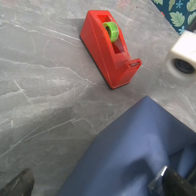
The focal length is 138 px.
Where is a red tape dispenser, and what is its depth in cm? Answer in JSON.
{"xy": [109, 50], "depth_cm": 27.5}
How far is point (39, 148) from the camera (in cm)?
20.3
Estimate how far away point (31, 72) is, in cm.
25.1
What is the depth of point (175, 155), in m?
0.122
